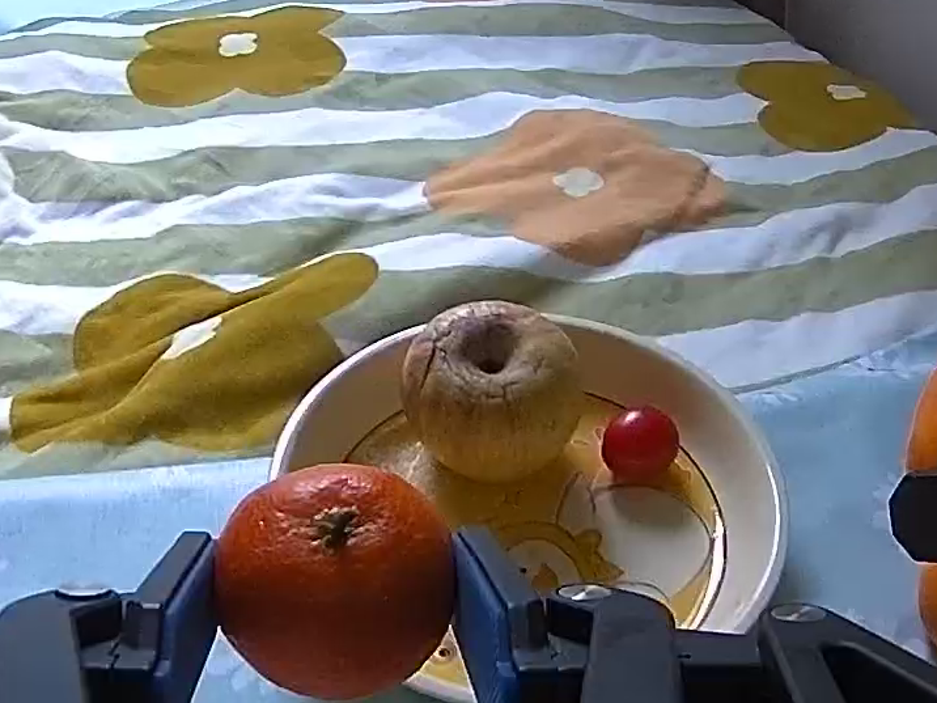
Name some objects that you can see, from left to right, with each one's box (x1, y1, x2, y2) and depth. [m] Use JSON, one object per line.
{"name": "yellow wrinkled apple", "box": [402, 300, 585, 482], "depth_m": 0.357}
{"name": "red cherry tomato", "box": [601, 407, 681, 483], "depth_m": 0.377}

